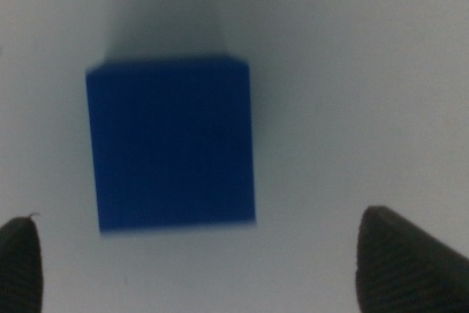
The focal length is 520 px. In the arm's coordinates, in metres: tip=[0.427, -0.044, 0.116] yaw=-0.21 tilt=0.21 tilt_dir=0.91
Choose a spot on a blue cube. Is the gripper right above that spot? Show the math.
Blue cube: pixel (172, 144)
Spot straight below the gripper: (179, 189)
Offset right in the image ≈ -0.002 m
Offset up in the image ≈ 0.015 m
Image right, in the arm's axes = (cos(yaw), sin(yaw)) = (cos(-0.21), sin(-0.21)) = (0.978, -0.208)
Image up, in the arm's axes = (-sin(yaw), cos(yaw)) = (0.208, 0.978)
Move = offset right × image right + offset up × image up = -0.002 × (0.978, -0.208) + 0.015 × (0.208, 0.978) = (0.001, 0.015) m
New position = tip + move = (0.427, -0.044) + (0.001, 0.015) = (0.428, -0.029) m
Distance to move = √(0.001² + 0.015²) = 0.015 m
Lined up (within 0.02 m)? 0.015 < 0.02, so yes
